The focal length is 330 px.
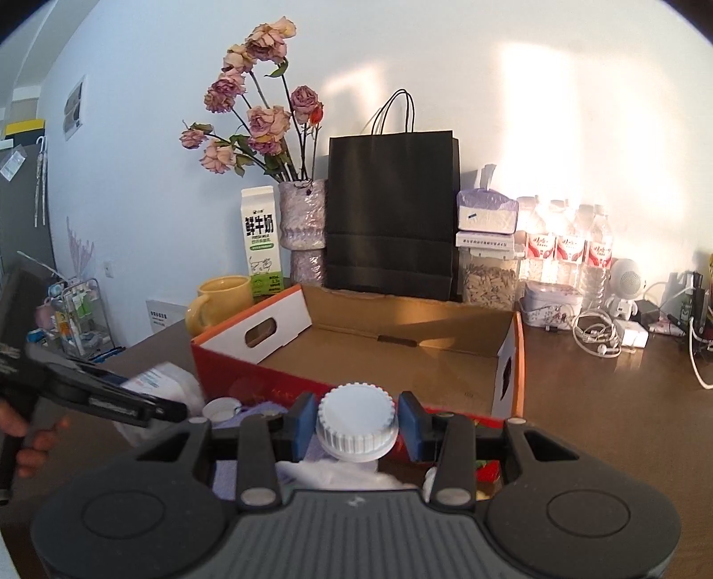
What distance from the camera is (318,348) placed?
47.0 cm

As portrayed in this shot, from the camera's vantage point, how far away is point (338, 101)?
642 millimetres

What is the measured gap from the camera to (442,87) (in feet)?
1.789

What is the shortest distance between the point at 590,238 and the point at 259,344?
0.614 metres

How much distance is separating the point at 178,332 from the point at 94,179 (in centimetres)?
139.5

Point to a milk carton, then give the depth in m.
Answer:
[263,241], 0.663 m

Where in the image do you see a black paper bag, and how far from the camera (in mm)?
(392,214), 591 mm

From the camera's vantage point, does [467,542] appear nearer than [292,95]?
Yes

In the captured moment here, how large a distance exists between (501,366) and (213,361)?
0.329 m

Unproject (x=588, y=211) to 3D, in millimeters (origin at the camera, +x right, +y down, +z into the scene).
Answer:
(443, -211, 497)

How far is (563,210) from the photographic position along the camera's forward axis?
520 millimetres

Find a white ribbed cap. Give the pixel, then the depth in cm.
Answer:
(357, 423), 13.3 cm

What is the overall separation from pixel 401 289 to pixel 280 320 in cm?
25.7

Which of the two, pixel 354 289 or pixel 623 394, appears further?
pixel 354 289

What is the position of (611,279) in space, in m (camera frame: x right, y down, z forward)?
(0.503, -0.083, 0.512)

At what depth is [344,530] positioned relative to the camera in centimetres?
4.8

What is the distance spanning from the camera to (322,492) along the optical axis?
0.190 ft

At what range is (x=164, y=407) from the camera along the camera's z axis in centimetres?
21.1

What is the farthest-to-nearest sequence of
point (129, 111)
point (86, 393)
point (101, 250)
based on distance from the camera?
point (101, 250) > point (129, 111) > point (86, 393)

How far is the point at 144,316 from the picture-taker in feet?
4.206
